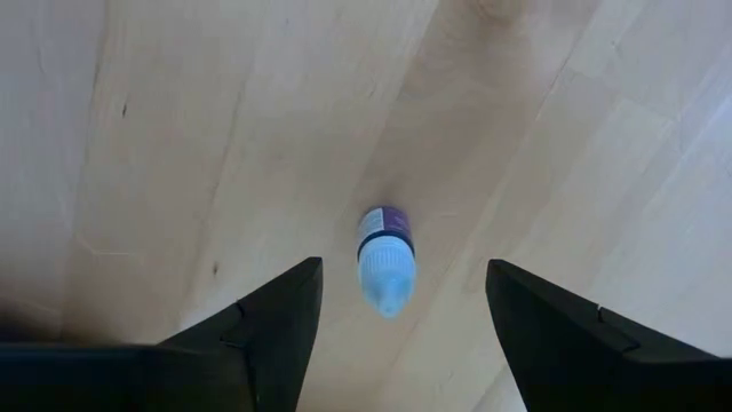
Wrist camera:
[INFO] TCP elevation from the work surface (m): 0.03
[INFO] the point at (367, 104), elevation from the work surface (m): 0.00
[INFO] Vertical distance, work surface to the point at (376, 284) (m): 0.04
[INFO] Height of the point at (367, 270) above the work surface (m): 0.03
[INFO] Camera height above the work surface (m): 0.13
